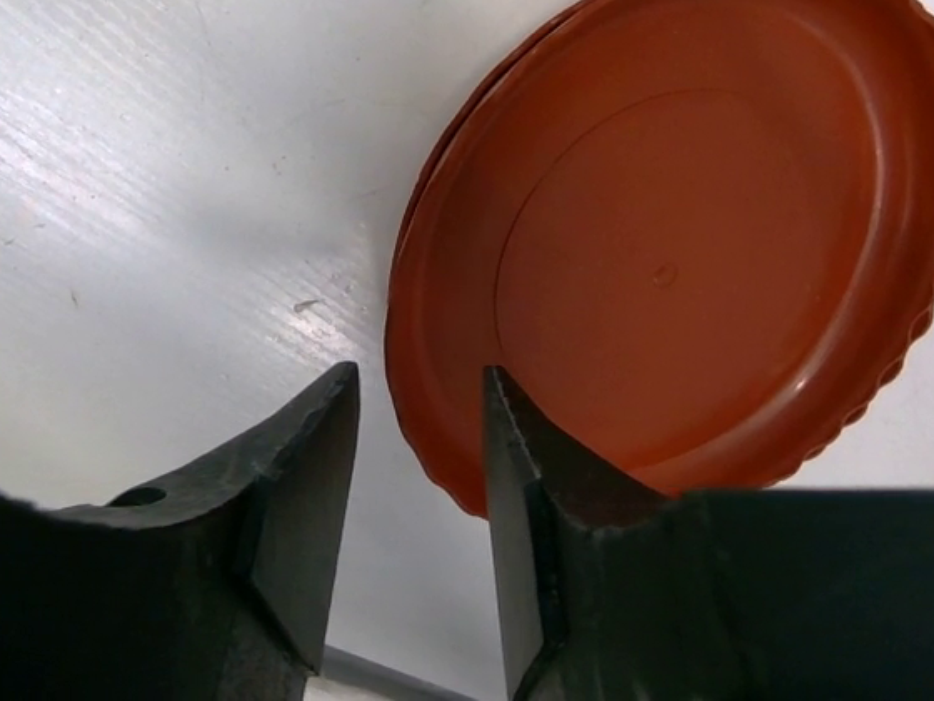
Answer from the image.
| range to the red-orange plate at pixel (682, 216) (inches) | 7.3 |
| left or right from the gripper to the red-orange plate | right |
